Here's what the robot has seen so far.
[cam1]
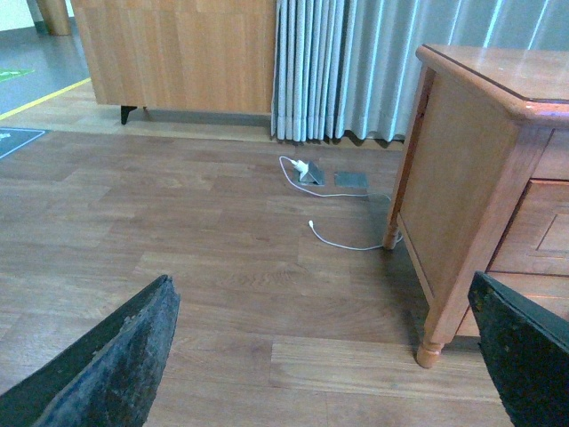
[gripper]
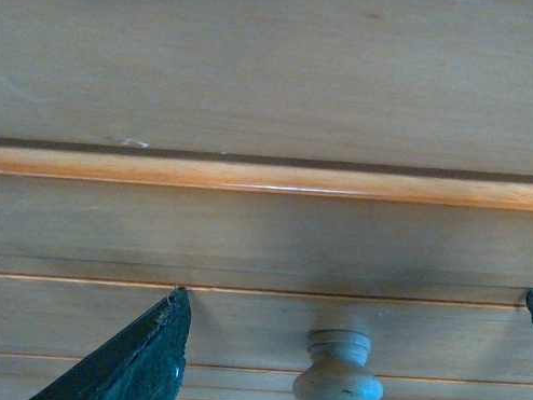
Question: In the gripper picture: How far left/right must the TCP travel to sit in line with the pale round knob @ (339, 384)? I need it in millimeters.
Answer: 4 mm to the left

